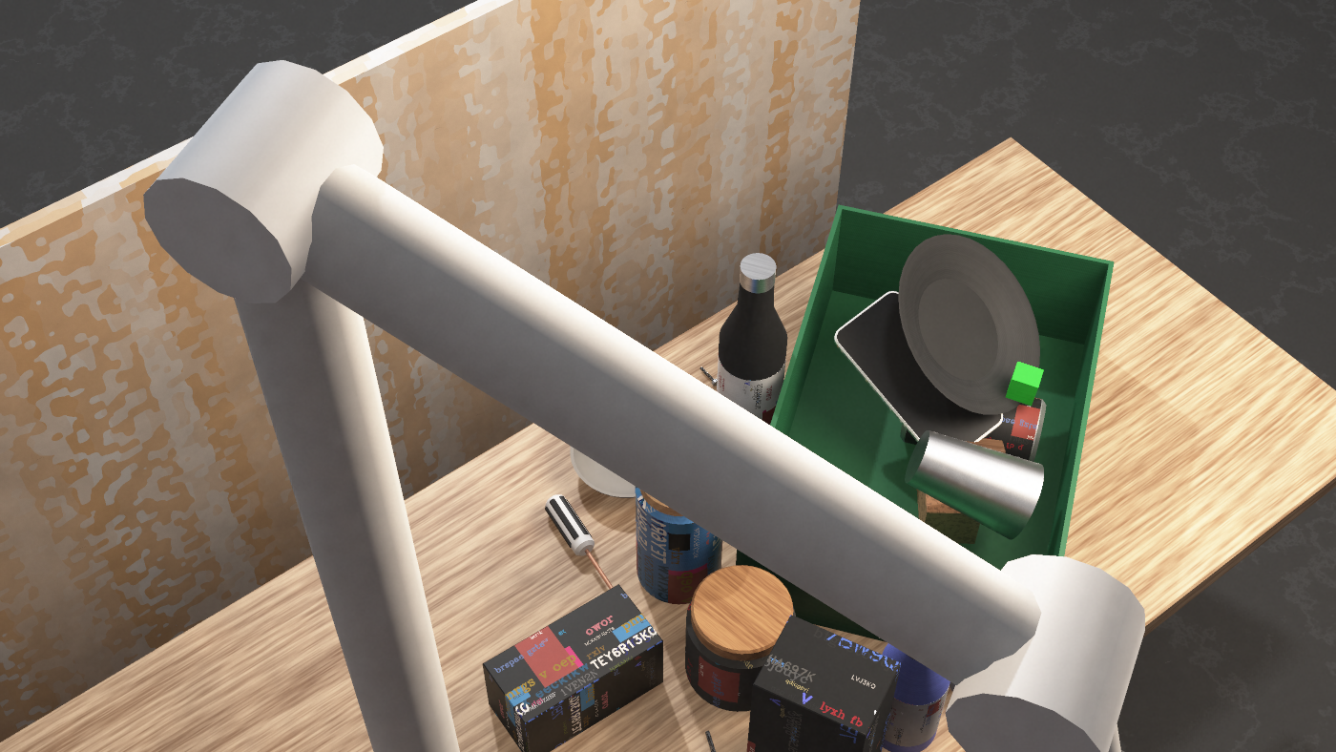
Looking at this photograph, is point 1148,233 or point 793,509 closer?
point 793,509

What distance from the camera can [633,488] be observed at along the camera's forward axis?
1586 millimetres

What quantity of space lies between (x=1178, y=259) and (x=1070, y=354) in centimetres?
113.0

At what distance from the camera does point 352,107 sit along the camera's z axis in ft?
2.405

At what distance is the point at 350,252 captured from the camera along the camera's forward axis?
717mm

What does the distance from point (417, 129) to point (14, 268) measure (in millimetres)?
398

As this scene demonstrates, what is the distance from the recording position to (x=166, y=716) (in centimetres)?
144.7

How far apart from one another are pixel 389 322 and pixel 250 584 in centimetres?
132.1

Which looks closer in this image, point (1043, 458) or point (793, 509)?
point (793, 509)

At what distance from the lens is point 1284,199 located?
2810 millimetres

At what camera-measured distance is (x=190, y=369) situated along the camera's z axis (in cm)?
168.0

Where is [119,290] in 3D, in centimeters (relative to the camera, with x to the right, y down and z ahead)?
(-48.9, -7.6, 155.5)

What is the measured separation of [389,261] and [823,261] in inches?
36.44

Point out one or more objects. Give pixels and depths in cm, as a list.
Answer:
- jar [733,633]: 138.6 cm
- block [1024,384]: 153.6 cm

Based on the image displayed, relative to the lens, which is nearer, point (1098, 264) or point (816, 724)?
point (816, 724)

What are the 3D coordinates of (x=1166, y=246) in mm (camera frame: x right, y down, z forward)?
(786, -204, 2745)

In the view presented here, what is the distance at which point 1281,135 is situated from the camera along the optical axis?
290.3 centimetres

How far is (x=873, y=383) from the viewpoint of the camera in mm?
1560
